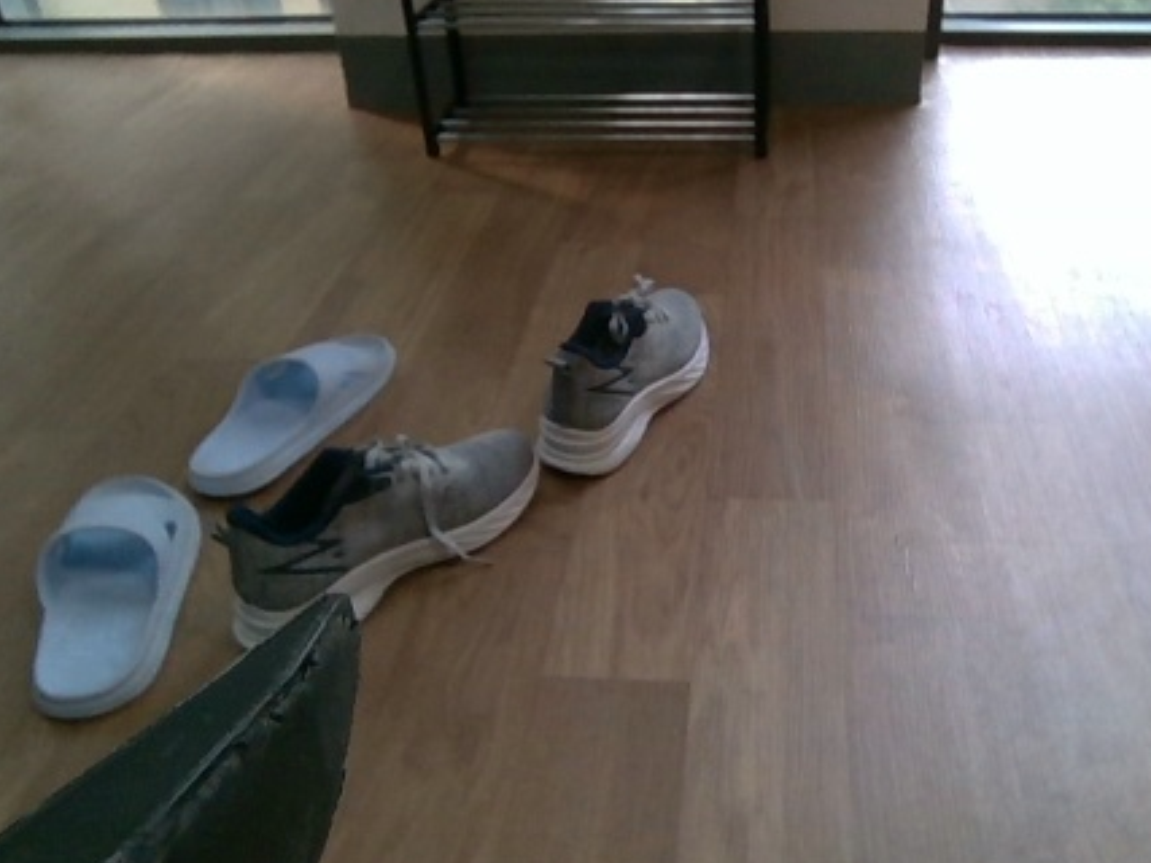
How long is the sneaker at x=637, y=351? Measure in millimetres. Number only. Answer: 199
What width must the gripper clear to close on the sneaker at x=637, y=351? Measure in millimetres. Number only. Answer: 99
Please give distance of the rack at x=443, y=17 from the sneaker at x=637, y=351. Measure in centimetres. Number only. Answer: 96.4
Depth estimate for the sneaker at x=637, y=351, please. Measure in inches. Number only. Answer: 36.4
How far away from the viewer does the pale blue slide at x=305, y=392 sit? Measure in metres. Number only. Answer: 0.964
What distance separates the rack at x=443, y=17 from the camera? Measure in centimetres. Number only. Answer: 164.2
